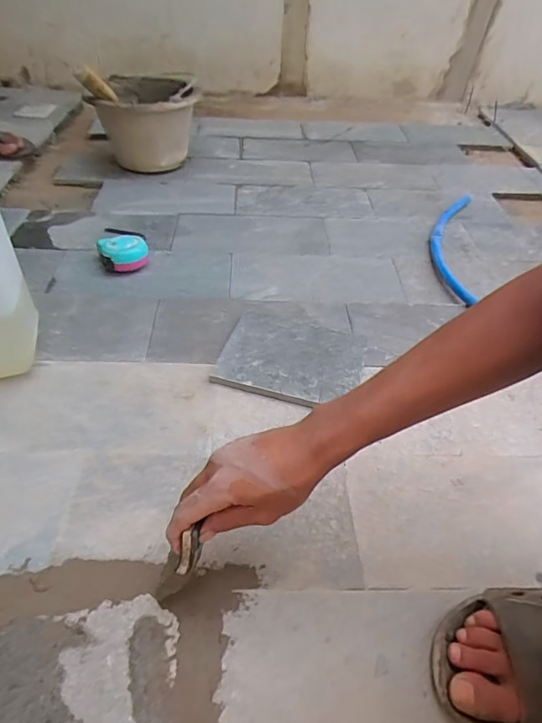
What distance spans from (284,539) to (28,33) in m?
1.763

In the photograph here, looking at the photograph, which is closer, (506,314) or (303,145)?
(506,314)

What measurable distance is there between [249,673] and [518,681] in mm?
216

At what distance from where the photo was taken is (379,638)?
16.87 inches

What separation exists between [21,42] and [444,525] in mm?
1846

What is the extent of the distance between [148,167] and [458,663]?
1.098 m

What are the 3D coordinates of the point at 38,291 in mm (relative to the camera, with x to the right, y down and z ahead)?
(-370, -111, 760)

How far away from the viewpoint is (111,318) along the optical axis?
0.724 meters

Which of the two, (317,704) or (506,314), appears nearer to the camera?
(506,314)

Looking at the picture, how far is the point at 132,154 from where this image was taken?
1097 millimetres

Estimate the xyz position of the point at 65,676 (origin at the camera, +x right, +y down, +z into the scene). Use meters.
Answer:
(-0.170, 0.260, 0.395)

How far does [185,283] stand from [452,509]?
0.538 metres

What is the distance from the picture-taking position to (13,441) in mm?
558

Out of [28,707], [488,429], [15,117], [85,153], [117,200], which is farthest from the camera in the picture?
[15,117]

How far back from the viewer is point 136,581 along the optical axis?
17.69 inches

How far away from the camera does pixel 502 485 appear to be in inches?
21.54

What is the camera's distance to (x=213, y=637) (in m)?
0.422

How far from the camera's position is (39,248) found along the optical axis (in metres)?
0.870

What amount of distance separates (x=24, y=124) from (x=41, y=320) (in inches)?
36.29

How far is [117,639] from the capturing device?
415mm

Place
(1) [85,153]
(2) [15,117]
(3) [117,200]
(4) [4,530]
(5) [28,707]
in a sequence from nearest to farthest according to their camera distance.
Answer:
(5) [28,707] < (4) [4,530] < (3) [117,200] < (1) [85,153] < (2) [15,117]

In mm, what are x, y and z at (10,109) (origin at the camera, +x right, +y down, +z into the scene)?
(-739, -716, 1357)

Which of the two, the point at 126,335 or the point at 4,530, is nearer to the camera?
the point at 4,530
